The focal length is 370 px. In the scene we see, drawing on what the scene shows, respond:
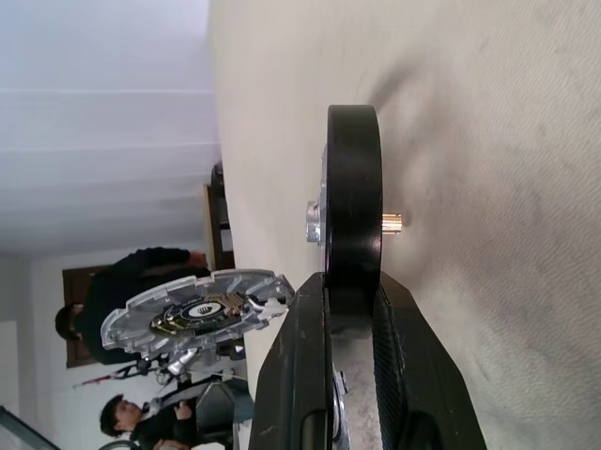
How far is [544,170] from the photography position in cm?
9.3

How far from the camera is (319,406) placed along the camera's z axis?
0.063m

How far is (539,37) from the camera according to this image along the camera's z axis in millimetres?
94

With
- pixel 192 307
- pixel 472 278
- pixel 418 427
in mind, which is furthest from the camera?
pixel 192 307

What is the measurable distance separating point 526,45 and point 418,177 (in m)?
0.055

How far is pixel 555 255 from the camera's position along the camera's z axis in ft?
0.299

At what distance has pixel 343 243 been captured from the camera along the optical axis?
87 millimetres

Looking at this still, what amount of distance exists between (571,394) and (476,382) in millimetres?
30

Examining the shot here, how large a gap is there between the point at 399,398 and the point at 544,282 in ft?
0.184

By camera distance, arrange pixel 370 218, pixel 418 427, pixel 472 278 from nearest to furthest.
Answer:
pixel 418 427 → pixel 370 218 → pixel 472 278

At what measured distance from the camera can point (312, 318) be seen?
0.078 m

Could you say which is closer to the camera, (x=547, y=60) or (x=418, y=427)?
(x=418, y=427)

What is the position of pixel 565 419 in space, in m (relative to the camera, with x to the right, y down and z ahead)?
(0.067, 0.049, 0.091)

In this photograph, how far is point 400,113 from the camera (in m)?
0.151

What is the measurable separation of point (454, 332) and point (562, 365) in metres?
0.037

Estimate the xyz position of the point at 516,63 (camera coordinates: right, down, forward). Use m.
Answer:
(0.060, -0.044, 0.100)

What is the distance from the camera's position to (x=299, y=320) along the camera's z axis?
3.05 inches

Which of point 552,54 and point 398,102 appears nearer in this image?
point 552,54

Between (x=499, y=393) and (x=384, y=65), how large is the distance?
13.3 centimetres

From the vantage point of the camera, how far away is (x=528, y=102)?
0.319 feet

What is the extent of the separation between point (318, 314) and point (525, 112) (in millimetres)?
77

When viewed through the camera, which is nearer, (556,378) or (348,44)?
(556,378)

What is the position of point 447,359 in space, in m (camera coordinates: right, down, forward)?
(0.029, 0.026, 0.071)
